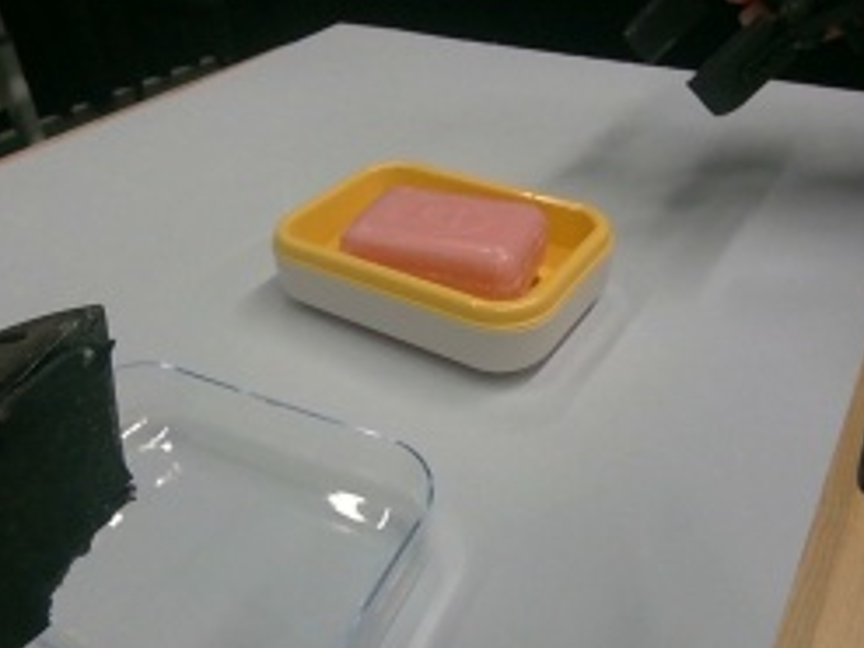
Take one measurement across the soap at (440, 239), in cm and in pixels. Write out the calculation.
True size ≈ 8.0 cm
Edge pixels: (346, 226), (540, 254)
Size in pixels = √((540 − 346)² + (254 − 226)²) = 196 px
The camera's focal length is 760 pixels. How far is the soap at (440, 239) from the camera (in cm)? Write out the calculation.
Depth = focal length × true size ÷ size in pixels = 760 × 8.0 ÷ 196 = 31.0 cm
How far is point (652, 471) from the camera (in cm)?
25.3
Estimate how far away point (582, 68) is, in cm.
60.0
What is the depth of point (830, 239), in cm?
37.1
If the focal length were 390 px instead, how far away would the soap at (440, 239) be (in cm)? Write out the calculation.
Depth = focal length × true size ÷ size in pixels = 390 × 8.0 ÷ 196 = 15.9 cm
